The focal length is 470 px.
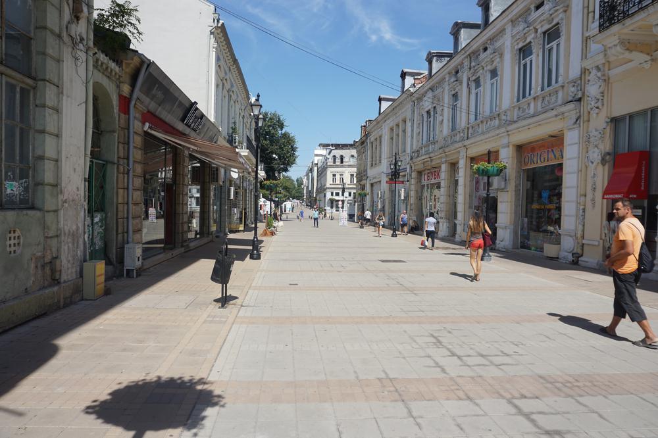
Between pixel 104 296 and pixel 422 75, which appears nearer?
pixel 104 296

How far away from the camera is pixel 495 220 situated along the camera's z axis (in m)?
21.2

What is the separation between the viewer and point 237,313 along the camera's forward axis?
761 centimetres

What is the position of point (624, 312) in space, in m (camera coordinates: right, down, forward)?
(4.08, 1.29, 6.45)

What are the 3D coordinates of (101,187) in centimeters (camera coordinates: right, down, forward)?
(-481, -67, 984)

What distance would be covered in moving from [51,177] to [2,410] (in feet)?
13.8

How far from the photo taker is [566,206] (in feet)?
50.8

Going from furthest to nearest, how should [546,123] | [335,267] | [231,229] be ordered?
[231,229], [546,123], [335,267]

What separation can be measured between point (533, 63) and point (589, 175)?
5829mm

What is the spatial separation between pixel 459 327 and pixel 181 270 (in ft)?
25.0

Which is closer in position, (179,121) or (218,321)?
(218,321)

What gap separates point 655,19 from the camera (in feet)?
35.1

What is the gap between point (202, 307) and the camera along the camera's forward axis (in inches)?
310

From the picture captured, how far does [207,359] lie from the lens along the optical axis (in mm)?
5289

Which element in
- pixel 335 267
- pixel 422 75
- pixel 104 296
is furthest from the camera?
pixel 422 75

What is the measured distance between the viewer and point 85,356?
525 centimetres

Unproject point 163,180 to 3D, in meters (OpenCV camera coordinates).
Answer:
(-5.22, -1.22, 14.72)

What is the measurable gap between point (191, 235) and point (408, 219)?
19528mm

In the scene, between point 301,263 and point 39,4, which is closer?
point 39,4

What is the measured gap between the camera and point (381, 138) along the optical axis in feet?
150

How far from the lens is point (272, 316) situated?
7.54 metres

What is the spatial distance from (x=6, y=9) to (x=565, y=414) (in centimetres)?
824

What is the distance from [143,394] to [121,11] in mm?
9082
